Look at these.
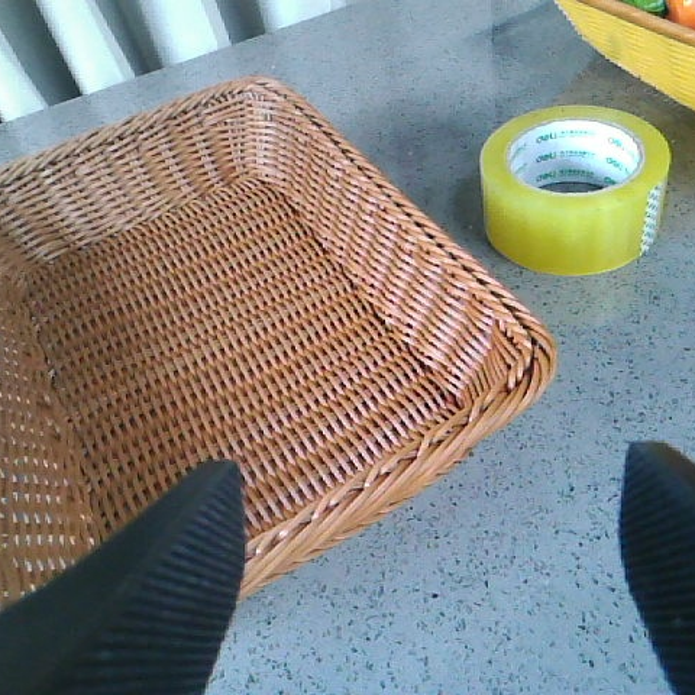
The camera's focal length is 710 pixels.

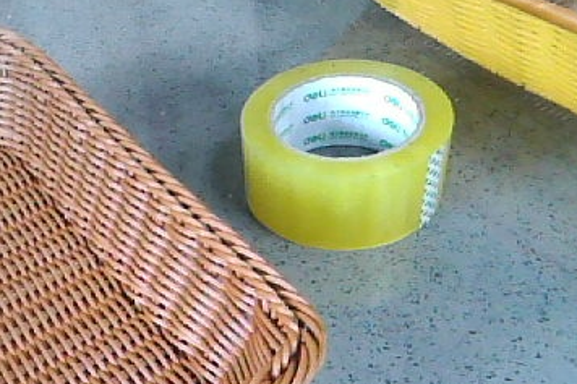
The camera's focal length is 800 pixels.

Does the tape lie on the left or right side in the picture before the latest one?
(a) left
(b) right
(b) right
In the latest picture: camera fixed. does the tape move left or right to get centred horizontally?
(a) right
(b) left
(b) left
